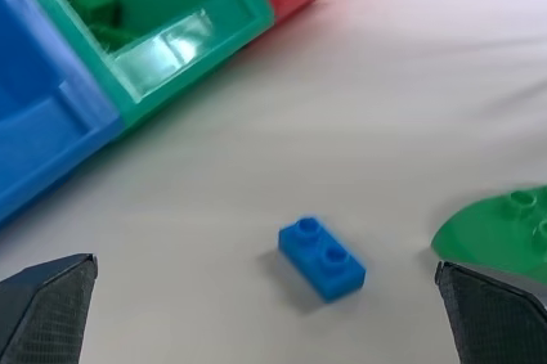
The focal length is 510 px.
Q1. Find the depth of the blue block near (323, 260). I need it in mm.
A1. 167

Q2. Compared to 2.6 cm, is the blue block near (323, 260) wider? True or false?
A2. False.

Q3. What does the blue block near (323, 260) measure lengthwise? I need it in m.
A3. 0.030

